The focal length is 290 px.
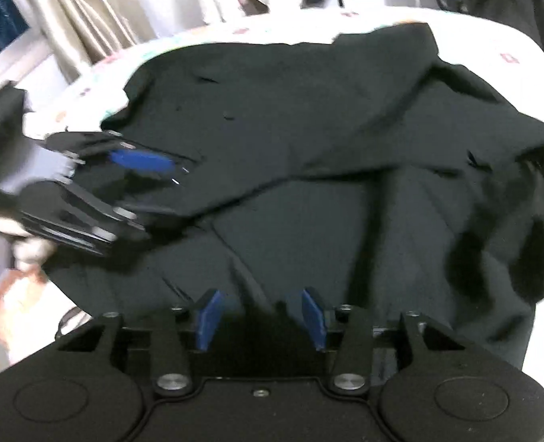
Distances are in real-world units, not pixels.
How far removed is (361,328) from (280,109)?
0.947 ft

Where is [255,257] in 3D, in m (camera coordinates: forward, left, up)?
(0.217, 0.012, -0.026)

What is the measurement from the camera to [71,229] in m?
0.161

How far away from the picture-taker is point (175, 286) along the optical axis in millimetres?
209

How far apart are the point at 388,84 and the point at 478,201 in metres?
0.176

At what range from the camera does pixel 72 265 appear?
25.4 cm

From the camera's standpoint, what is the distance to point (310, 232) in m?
0.223

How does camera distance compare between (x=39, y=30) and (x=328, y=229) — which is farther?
(x=39, y=30)

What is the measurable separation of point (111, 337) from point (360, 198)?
0.202 meters

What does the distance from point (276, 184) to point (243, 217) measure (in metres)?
0.042

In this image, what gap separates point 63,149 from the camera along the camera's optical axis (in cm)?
21.4

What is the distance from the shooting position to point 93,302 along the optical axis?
21.6cm

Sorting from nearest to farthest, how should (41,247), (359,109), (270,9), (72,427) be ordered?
1. (72,427)
2. (41,247)
3. (359,109)
4. (270,9)

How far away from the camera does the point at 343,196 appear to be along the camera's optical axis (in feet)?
0.771

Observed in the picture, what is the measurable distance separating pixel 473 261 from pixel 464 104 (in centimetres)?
20.0

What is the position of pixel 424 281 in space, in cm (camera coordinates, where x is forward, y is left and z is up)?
(17.7, -10.1, -3.9)

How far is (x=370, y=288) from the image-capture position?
0.584 feet

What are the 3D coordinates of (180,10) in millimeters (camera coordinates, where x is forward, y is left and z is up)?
(1260, 475, 1139)

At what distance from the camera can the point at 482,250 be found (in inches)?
6.76

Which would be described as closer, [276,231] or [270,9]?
[276,231]

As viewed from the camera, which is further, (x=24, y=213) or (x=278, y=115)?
(x=278, y=115)

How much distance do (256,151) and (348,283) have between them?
16.0 cm

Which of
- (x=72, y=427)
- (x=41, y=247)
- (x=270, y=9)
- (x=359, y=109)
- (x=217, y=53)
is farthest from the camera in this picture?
(x=270, y=9)
